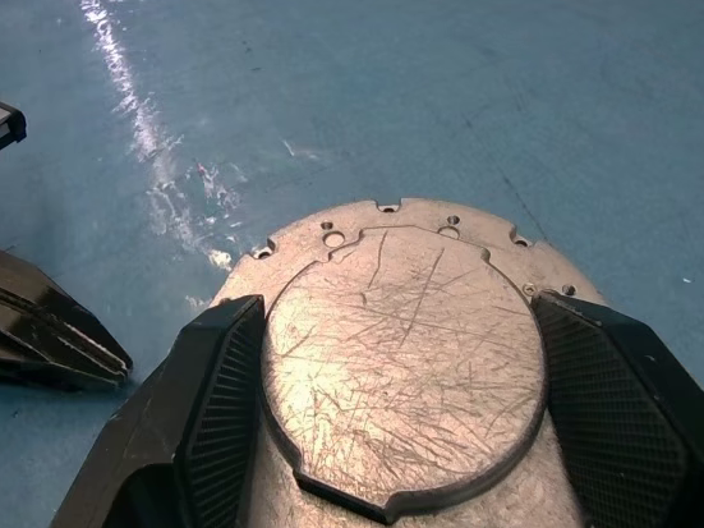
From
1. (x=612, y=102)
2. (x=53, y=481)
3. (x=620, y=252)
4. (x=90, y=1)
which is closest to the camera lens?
(x=53, y=481)

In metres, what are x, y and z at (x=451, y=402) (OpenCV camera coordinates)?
(0.018, 0.024, 0.090)

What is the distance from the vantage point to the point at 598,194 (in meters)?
0.186

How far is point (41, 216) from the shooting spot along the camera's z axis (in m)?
0.189

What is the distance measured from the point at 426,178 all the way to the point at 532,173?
0.041 metres

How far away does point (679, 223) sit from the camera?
0.175m

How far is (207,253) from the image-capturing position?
180mm

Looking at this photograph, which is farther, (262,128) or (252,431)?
(262,128)

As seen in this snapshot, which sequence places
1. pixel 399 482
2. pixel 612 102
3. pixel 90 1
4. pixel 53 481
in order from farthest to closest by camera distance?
pixel 90 1, pixel 612 102, pixel 53 481, pixel 399 482

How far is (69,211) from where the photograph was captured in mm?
191

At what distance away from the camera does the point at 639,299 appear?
0.517 ft

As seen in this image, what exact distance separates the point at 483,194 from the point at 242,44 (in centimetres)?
15.5

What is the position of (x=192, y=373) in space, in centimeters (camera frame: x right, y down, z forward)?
(-2.4, 1.6, 7.4)

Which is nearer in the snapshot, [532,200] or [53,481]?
[53,481]

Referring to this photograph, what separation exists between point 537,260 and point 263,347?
0.216ft

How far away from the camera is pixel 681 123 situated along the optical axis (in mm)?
206

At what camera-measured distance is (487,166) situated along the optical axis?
19.9 cm

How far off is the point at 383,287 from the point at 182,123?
6.11 inches

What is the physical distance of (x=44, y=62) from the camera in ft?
0.838

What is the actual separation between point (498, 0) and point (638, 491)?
0.912ft

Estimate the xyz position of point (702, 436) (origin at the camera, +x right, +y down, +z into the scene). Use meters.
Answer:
(0.043, 0.021, 0.063)

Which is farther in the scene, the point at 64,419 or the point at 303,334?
the point at 64,419

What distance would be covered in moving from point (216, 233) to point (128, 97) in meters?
0.099
